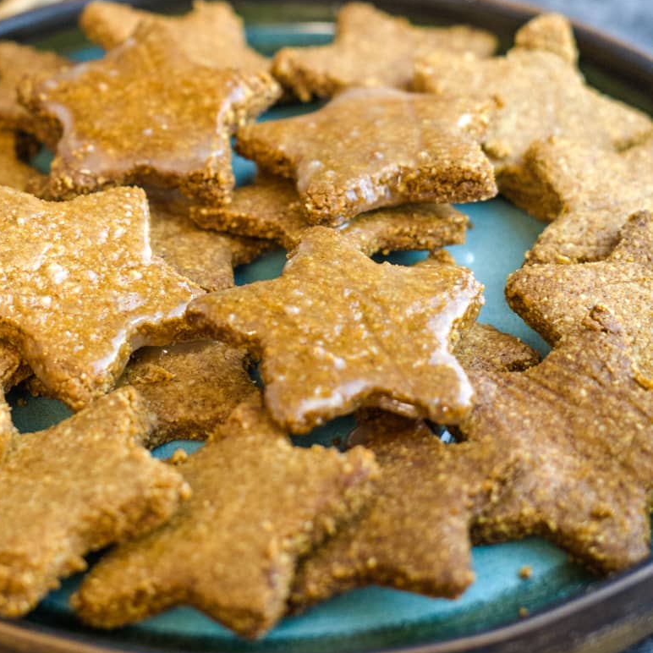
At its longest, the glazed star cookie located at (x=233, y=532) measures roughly 5.5 cm.
